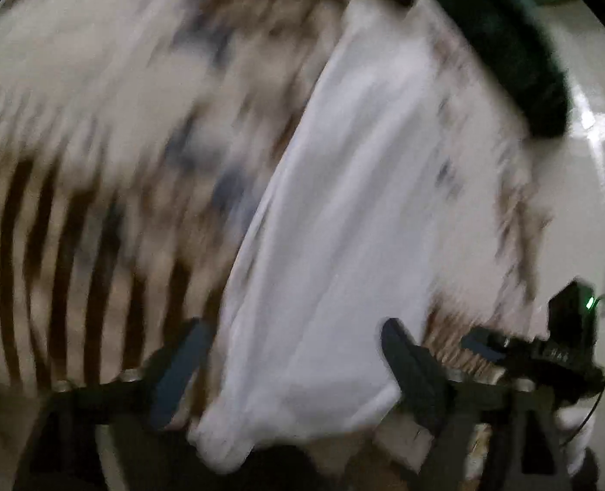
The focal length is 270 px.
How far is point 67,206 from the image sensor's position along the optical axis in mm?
123

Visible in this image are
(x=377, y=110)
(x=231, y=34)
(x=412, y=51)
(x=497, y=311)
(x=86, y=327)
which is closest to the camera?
(x=86, y=327)

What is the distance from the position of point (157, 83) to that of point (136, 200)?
0.09 meters

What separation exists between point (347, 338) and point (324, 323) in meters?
0.03

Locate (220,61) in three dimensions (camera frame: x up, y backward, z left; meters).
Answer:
(0.153, -0.172, 0.066)

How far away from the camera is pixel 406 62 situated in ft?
0.92

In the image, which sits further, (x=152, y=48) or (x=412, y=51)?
(x=412, y=51)

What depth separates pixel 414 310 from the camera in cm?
25.4

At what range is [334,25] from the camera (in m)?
0.23

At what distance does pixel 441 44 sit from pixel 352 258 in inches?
20.02

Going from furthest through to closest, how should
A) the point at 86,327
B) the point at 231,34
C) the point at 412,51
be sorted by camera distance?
the point at 412,51, the point at 231,34, the point at 86,327

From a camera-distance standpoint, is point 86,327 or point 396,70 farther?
point 396,70

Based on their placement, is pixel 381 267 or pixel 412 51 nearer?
pixel 381 267

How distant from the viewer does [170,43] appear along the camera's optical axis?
0.487 feet

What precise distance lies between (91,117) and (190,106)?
7.7cm

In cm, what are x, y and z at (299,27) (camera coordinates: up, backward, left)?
(23.4, -21.2, 0.0)

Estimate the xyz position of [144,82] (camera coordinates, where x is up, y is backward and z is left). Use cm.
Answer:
(12.1, -14.2, 11.5)

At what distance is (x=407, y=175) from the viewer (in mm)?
248

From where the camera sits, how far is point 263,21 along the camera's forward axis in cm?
19.1

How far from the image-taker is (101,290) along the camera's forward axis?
0.447 ft

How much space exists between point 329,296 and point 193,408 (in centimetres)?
14.0

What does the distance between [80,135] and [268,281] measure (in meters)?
0.17

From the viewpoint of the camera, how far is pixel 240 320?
0.17m
